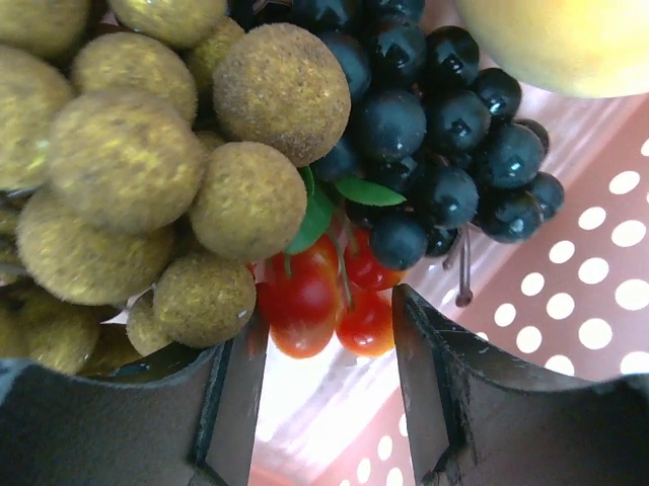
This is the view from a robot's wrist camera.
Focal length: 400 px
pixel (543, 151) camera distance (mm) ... 112
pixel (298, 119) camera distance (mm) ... 76
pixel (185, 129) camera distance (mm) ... 65
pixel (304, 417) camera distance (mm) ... 180
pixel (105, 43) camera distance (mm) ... 65
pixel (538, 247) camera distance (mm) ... 142
